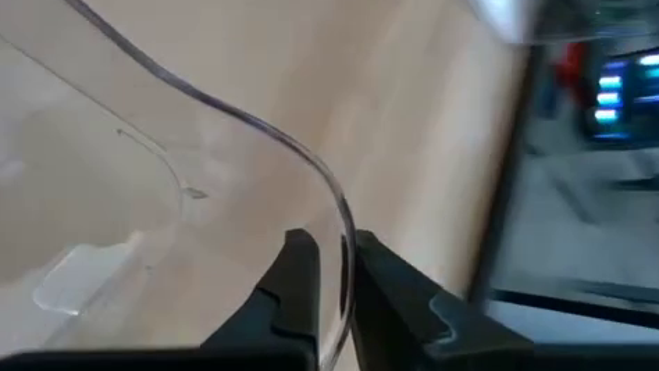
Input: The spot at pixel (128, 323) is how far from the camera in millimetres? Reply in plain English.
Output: The spot at pixel (128, 323) lies at roughly 202 mm from the camera.
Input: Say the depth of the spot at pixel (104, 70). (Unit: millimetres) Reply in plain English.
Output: The z-distance from the camera to the spot at pixel (104, 70) is 197 mm.
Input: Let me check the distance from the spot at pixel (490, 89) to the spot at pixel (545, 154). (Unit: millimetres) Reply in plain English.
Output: The real-world distance between the spot at pixel (490, 89) and the spot at pixel (545, 154) is approximately 2269 mm.
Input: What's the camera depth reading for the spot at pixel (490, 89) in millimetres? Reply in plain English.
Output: Relative to the camera, the spot at pixel (490, 89) sits at a depth of 438 mm.
